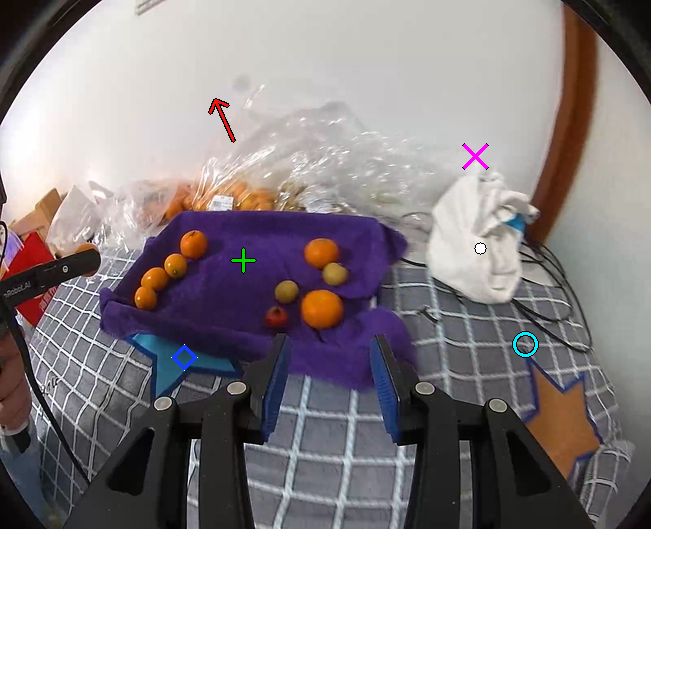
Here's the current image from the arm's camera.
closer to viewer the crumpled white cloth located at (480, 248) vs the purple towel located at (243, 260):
The crumpled white cloth.
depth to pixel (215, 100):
35 cm.
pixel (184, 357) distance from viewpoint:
22 cm.
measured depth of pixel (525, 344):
22 cm.
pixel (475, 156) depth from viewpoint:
38 cm.
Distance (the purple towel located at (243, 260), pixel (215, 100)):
32 cm.
